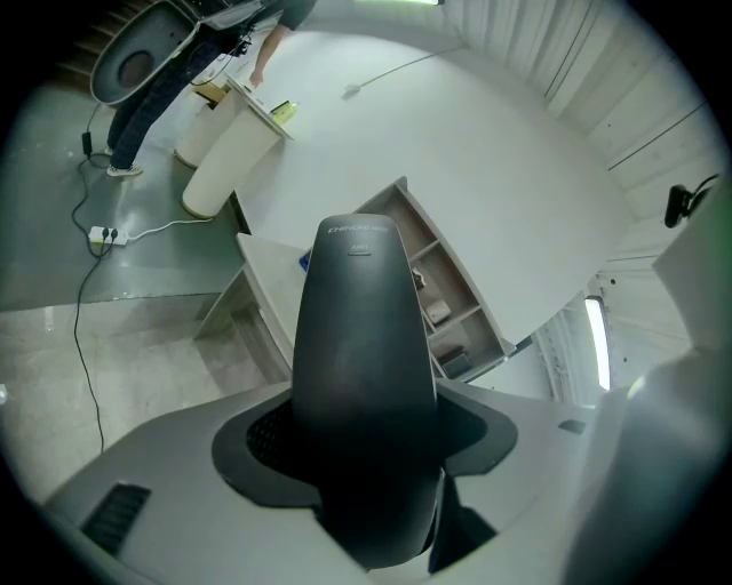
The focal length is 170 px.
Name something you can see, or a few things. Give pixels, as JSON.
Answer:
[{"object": "telephone", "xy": [364, 367]}]

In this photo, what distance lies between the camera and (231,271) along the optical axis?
0.906 m

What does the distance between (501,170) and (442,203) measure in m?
0.425

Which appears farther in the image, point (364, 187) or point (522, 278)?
point (364, 187)

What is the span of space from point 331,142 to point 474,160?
0.901m

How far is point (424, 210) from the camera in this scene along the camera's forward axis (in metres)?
0.818

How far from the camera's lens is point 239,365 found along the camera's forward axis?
2.880 feet

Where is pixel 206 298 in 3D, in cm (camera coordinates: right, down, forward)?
(-80.7, 2.7, 68.9)

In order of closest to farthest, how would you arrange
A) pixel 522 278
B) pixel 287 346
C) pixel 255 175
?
pixel 287 346 → pixel 522 278 → pixel 255 175

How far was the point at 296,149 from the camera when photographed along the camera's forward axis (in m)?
0.996

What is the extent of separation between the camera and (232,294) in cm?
63.7

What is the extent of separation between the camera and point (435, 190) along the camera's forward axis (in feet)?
2.612

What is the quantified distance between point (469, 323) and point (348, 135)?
52.94 inches

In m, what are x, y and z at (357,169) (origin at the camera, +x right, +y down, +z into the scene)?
(-0.053, -0.737, 0.897)

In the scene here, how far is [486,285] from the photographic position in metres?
0.758

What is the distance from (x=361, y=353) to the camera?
78 mm

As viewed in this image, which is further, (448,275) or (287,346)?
(448,275)

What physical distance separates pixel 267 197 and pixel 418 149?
1.072 meters
